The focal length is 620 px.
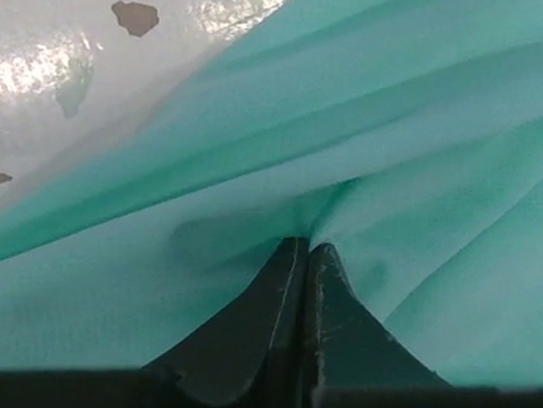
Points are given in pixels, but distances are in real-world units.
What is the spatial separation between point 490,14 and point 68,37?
0.361ft

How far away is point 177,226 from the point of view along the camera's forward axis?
6.30 inches

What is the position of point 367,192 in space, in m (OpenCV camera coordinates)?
(0.026, -0.003, 0.165)

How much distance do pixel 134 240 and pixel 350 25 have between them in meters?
0.078

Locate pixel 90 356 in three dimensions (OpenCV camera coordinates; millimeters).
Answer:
(-46, 39, 167)

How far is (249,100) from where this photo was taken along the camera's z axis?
0.157m

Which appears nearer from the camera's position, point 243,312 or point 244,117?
point 243,312

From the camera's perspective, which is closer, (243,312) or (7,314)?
(243,312)

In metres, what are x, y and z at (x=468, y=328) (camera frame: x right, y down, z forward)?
(0.059, 0.037, 0.180)

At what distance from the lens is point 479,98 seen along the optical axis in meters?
0.161

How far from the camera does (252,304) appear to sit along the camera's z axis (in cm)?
10.3

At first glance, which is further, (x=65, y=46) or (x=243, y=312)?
(x=65, y=46)

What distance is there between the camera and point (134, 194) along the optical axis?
0.532 ft

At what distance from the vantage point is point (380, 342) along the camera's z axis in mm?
86

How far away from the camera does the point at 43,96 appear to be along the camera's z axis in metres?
0.156

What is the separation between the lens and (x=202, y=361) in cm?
8.1

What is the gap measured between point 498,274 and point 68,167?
0.401 feet

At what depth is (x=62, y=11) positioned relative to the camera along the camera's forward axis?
0.152 meters

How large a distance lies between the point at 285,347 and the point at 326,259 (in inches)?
1.68

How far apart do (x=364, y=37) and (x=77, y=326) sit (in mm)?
105

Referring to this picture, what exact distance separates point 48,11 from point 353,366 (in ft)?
0.390
